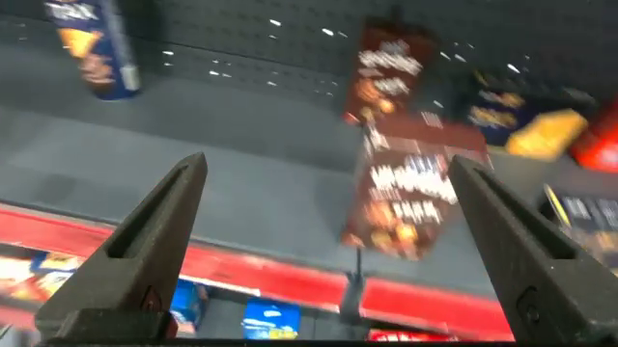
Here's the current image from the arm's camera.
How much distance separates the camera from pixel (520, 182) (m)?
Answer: It's about 0.451 meters away.
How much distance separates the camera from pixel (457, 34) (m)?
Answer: It's about 0.424 meters away.
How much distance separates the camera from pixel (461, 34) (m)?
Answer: It's about 0.423 meters away.
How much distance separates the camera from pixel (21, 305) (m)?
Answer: It's about 0.637 meters away.
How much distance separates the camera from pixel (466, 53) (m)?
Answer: It's about 0.440 meters away.
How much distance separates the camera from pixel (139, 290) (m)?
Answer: It's about 0.072 meters away.
